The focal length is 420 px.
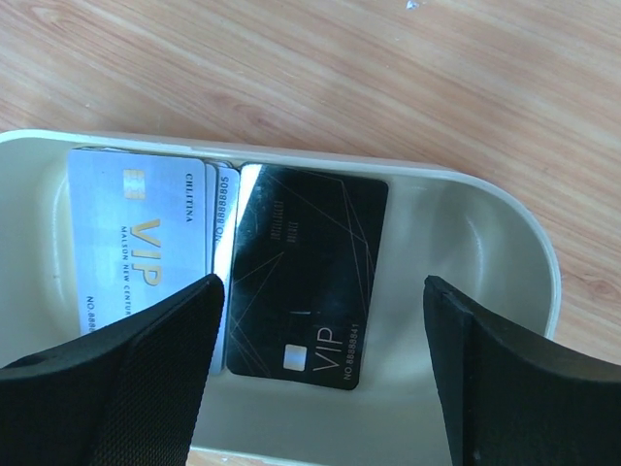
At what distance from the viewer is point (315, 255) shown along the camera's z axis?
0.158 metres

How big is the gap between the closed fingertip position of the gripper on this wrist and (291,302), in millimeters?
21

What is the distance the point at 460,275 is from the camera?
15.7 cm

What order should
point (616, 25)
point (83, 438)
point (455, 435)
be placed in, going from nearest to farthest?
point (83, 438)
point (455, 435)
point (616, 25)

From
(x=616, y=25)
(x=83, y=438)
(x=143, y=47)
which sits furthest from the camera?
(x=143, y=47)

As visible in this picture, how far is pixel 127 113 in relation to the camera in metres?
0.164

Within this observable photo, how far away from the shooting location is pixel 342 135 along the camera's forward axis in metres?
0.154

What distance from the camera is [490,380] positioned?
0.081 meters

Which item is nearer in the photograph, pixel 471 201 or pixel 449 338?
pixel 449 338

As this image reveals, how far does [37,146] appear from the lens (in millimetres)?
148

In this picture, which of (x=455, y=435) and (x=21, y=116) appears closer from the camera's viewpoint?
(x=455, y=435)

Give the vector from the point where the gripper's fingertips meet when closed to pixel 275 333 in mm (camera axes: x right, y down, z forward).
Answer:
(-18, 21, 19)

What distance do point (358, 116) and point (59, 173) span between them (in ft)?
0.390

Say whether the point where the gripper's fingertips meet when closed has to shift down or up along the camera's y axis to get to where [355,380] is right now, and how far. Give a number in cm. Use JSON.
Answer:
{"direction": "down", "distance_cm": 4.1}

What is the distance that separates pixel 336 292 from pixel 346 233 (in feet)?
0.078

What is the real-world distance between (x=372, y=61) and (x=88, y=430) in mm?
133

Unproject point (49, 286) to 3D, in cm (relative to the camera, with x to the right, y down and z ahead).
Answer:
(-10.8, 2.2, 17.9)

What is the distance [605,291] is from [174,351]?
0.508ft

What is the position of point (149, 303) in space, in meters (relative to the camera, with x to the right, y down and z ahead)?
(-0.064, 0.028, 0.173)

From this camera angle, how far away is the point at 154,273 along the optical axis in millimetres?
170

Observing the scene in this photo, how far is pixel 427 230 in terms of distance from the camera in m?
0.155

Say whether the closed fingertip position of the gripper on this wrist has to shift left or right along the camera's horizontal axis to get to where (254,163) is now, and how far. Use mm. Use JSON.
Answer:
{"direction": "left", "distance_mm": 24}

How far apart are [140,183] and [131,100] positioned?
0.032m

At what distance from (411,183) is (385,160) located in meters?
0.018

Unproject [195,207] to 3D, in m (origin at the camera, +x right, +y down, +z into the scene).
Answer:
(-0.043, -0.010, 0.161)

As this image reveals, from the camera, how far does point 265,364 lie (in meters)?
0.172

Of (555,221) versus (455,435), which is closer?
(455,435)
